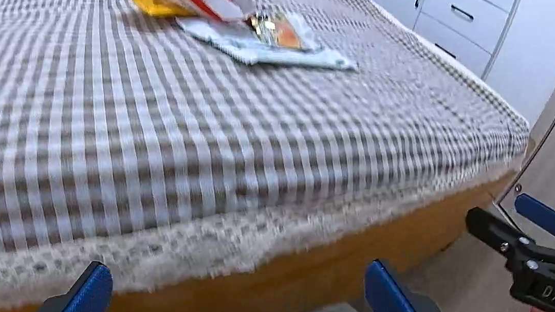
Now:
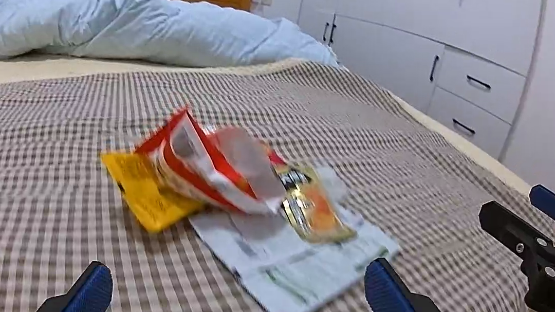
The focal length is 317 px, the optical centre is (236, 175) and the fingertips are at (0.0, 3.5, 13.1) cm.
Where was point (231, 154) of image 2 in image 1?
out of view
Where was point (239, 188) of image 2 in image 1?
out of view
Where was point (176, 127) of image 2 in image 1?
out of view
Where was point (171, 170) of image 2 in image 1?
out of view
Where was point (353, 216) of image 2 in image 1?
[316, 44]
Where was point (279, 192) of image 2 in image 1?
[250, 10]
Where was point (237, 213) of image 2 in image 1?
[214, 18]
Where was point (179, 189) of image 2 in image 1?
out of view
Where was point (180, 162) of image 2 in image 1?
out of view
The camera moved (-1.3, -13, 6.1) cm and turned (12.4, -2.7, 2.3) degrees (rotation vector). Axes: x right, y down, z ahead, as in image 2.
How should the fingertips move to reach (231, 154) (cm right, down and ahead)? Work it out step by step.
Match in image 1: out of view, so can't triangulate
Depth by eye: about 26.4 cm
Right of the camera = (x - centre x) * depth / focal length = (231 - 236) * 26.4 / 317 = -0.4 cm
Down from the camera = (y - centre y) * depth / focal length = (154 - 175) * 26.4 / 317 = -1.7 cm
Offset = (right, down, depth) - fingertips = (-0.4, -1.7, 26.4) - (0.0, 3.5, 13.1) = (-0.4, -5.2, 13.3) cm
Between the fingers? no
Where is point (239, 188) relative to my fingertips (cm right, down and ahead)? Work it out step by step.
Match in image 1: out of view, so can't triangulate
Depth by eye: about 25.0 cm
Right of the camera = (x - centre x) * depth / focal length = (239 - 236) * 25.0 / 317 = 0.2 cm
Down from the camera = (y - centre y) * depth / focal length = (188 - 175) * 25.0 / 317 = 1.0 cm
Offset = (right, down, depth) - fingertips = (0.2, 1.0, 25.0) - (0.0, 3.5, 13.1) = (0.2, -2.5, 11.9) cm
Between the fingers? no
